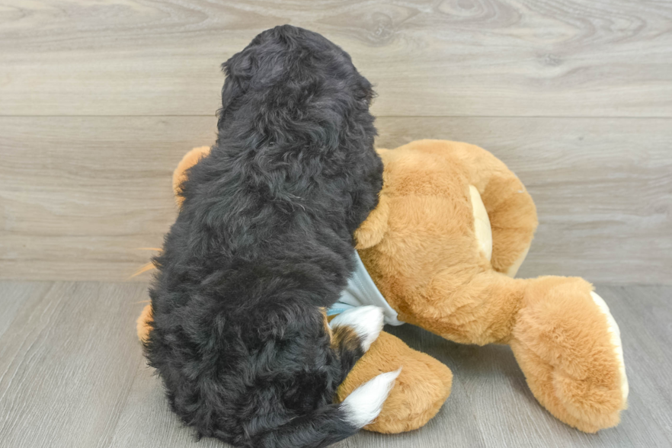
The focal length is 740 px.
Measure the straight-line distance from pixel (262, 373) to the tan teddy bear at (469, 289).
17.2 centimetres

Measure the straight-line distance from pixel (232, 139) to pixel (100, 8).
23.6 centimetres

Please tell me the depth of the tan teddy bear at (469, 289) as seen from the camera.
55.2 centimetres

